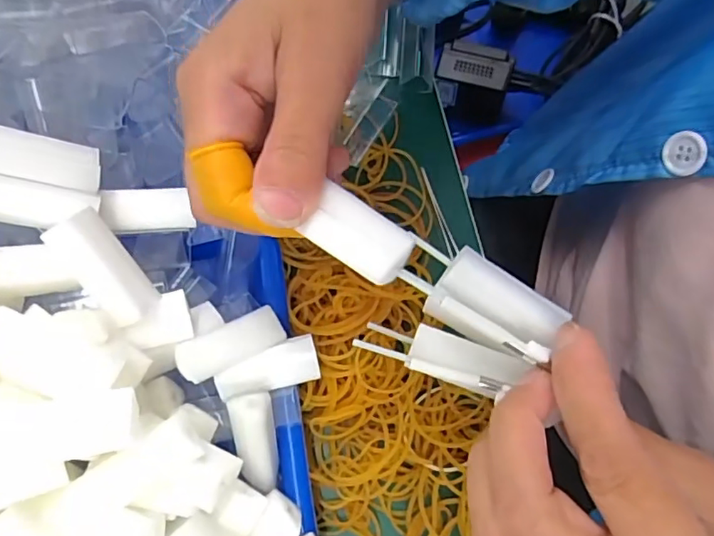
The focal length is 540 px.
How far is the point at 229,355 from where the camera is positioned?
0.765 ft

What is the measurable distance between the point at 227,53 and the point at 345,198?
6.2 cm

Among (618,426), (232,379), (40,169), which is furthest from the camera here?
(232,379)

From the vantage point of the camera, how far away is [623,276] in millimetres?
325

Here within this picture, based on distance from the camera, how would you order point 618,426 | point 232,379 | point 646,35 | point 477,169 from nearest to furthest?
1. point 618,426
2. point 232,379
3. point 646,35
4. point 477,169

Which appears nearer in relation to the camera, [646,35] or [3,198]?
[3,198]

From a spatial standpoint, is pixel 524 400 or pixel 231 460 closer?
pixel 524 400

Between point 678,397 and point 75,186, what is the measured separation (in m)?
0.29

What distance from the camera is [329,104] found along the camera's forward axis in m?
0.18

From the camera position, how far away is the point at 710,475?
0.559 feet

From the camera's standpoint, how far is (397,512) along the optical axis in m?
0.27

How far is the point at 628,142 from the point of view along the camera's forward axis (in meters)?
0.29

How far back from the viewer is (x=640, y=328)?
0.30 meters

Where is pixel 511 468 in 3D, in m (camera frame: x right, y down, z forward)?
(0.044, 0.058, 0.156)

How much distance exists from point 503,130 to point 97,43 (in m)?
0.46

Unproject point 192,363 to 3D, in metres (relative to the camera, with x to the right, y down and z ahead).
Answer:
(-0.068, 0.040, 0.226)

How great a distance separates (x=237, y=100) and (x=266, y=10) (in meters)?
0.03

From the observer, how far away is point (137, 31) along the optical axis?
249 millimetres

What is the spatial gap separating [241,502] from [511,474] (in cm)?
11.8

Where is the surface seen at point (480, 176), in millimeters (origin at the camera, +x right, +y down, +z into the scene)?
(111, -82, 488)

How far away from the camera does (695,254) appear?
25.5 centimetres

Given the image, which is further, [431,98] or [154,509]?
[431,98]

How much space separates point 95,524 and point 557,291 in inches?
13.37
